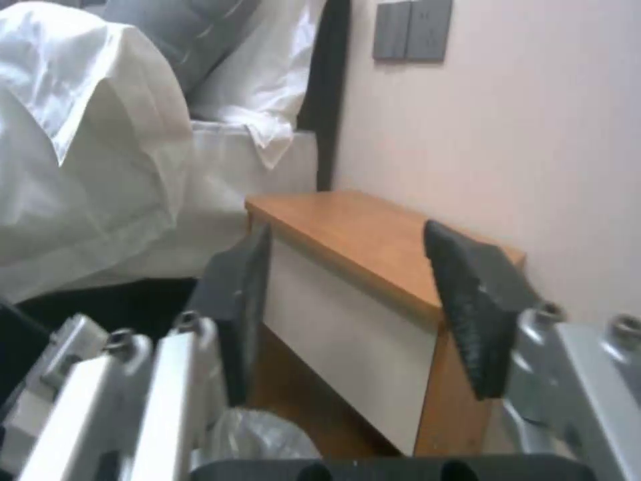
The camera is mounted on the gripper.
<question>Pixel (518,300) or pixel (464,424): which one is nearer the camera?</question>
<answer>pixel (518,300)</answer>
